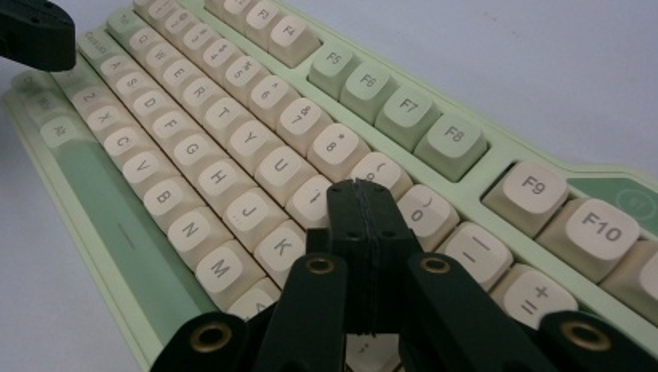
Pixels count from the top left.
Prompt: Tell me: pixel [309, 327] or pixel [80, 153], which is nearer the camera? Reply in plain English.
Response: Pixel [309, 327], by the look of it.

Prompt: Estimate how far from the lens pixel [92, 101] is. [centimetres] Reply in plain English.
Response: Estimated at 15.9 centimetres.

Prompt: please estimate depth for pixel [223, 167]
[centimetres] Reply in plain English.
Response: Maybe 13.0 centimetres.

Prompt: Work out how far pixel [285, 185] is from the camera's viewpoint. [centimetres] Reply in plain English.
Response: Estimated at 12.2 centimetres.

